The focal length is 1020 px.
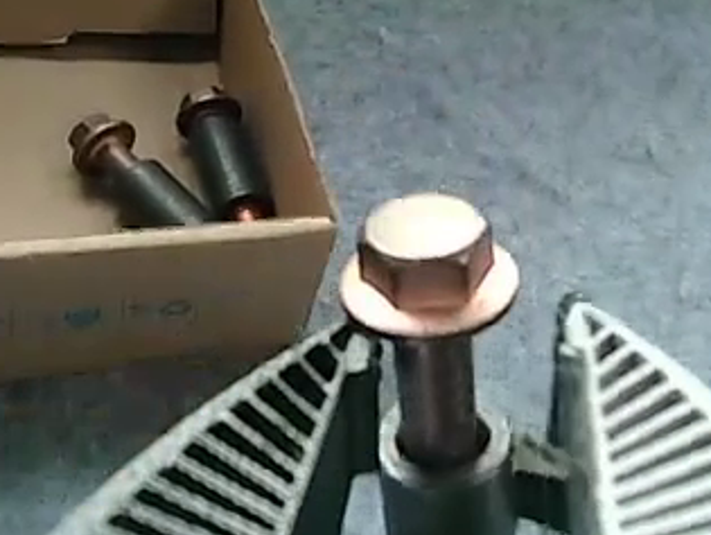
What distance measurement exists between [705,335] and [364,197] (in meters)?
0.120

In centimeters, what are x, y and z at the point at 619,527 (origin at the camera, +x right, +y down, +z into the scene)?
(2.4, 2.4, 9.4)

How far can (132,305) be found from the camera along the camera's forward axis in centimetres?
25.6

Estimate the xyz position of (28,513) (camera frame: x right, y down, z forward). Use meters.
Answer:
(-0.074, 0.056, 0.247)

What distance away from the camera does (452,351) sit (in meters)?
0.114

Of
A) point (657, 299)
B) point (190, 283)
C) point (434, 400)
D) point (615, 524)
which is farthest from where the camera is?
point (657, 299)

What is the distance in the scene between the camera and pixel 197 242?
0.801ft

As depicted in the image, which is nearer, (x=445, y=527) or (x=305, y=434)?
(x=305, y=434)

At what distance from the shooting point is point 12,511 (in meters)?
0.246

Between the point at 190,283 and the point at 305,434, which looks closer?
the point at 305,434

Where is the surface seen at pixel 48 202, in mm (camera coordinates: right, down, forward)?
(-89, -19, 304)

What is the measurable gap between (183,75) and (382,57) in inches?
3.09

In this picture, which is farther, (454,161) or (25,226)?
(454,161)

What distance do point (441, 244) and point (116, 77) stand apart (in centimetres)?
26.1

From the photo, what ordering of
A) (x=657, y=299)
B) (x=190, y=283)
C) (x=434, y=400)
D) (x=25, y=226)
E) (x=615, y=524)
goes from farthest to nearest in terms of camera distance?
(x=657, y=299), (x=25, y=226), (x=190, y=283), (x=434, y=400), (x=615, y=524)

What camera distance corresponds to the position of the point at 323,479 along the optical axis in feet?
0.359

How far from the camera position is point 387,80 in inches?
14.92

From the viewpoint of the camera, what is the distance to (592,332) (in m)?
0.110

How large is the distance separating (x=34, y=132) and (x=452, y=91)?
15.0cm

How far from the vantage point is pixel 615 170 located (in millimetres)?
373

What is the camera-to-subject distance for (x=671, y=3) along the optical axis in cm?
46.4

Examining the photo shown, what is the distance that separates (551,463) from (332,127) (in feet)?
0.719

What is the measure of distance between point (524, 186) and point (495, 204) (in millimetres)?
17
